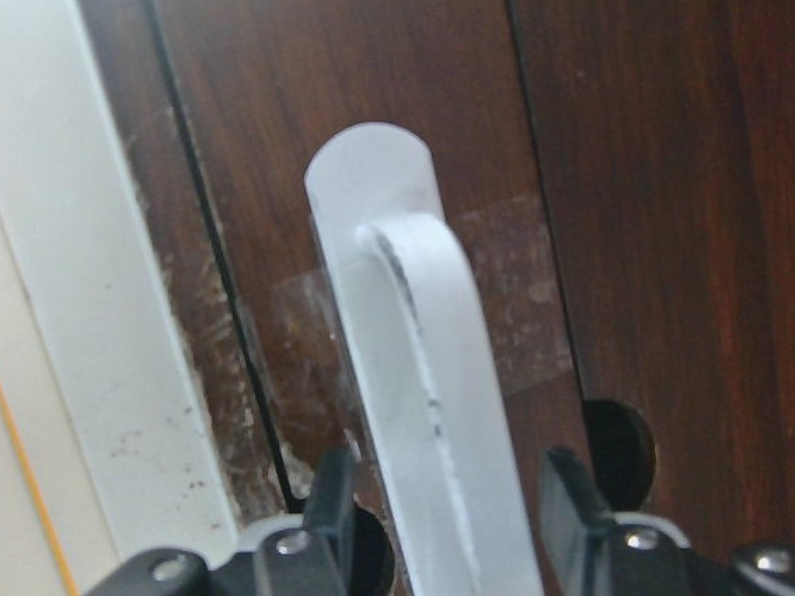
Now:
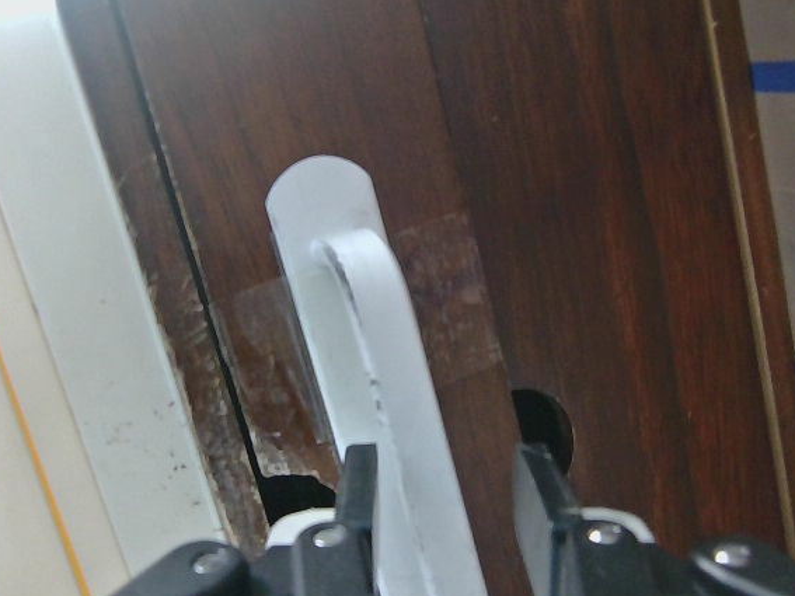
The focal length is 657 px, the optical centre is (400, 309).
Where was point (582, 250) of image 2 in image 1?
[676, 236]
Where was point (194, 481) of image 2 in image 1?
[213, 501]
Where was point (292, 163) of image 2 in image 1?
[336, 132]
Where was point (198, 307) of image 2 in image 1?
[221, 297]
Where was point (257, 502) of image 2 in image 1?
hidden
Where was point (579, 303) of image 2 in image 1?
[670, 300]
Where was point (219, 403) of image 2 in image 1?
[244, 411]
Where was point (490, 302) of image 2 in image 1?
[565, 296]
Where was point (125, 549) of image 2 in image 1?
hidden
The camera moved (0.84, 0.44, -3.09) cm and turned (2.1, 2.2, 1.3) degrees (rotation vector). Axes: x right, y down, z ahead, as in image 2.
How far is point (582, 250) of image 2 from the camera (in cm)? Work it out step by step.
Match in image 1: (676, 236)
Lens distortion: small
With the camera's turn undone = (676, 236) rotated by (-2.1, -2.2, -1.3) degrees = (644, 255)
Parallax in x = 644 - 582 = 62 px
Pixels from centre = 644 - 400 = 244 px
Depth = (focal length * move right - pixels from centre * move ahead) / parallax = (657 * 0.84 - 244 * (-3.09)) / 62 = (551.88 - (-753.96)) / 62 = 1305.84 / 62 = 21.1 cm
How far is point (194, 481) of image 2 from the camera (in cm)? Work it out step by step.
Match in image 1: (213, 501)
Lens distortion: small
With the camera's turn undone = (213, 501) rotated by (-2.1, -2.2, -1.3) degrees = (188, 534)
Parallax in y = 534 - 481 = 53 px
Pixels from centre = 534 - 309 = 225 px
Depth = (focal length * move down - pixels from centre * move ahead) / parallax = (657 * 0.44 - 225 * (-3.09)) / 53 = (289.08 - (-695.25)) / 53 = 984.33 / 53 = 18.6 cm
